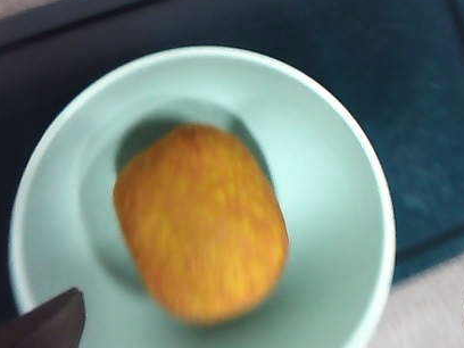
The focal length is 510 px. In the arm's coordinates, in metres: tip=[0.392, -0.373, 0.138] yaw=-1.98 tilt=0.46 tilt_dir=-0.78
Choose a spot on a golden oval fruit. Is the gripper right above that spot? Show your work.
Golden oval fruit: pixel (201, 223)
Spot straight below the gripper: (252, 271)
Error right in the picture: about -0.017 m
Error up in the picture: about 0.018 m
Picture right, in the arm's axes = (cos(yaw), sin(yaw)) = (cos(-1.98), sin(-1.98)) = (-0.398, -0.917)
Picture up, in the arm's axes = (-sin(yaw), cos(yaw)) = (0.917, -0.398)
Move = error right * picture right + error up * picture up = -0.017 * (-0.398, -0.917) + 0.018 * (0.917, -0.398) = (0.023, 0.008) m
New position = tip + move = (0.392, -0.373) + (0.023, 0.008) = (0.415, -0.365) m
Length of the move = sqrt(0.023^2 + 0.008^2) = 0.024 m
Lined up (within 0.02 m)? 0.024 >= 0.02, so no
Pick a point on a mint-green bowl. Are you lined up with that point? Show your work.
Mint-green bowl: pixel (344, 158)
Spot straight below the gripper: (252, 271)
Error right in the picture: about 0.034 m
Error up in the picture: about 0.041 m
Picture right, in the arm's axes = (cos(yaw), sin(yaw)) = (cos(-1.98), sin(-1.98)) = (-0.398, -0.917)
Picture up, in the arm's axes = (-sin(yaw), cos(yaw)) = (0.917, -0.398)
Move = error right * picture right + error up * picture up = 0.034 * (-0.398, -0.917) + 0.041 * (0.917, -0.398) = (0.024, -0.047) m
New position = tip + move = (0.392, -0.373) + (0.024, -0.047) = (0.416, -0.420) m
Length of the move = sqrt(0.024^2 + (-0.047)^2) = 0.053 m
Lined up (within 0.02 m)? 0.053 >= 0.02, so no
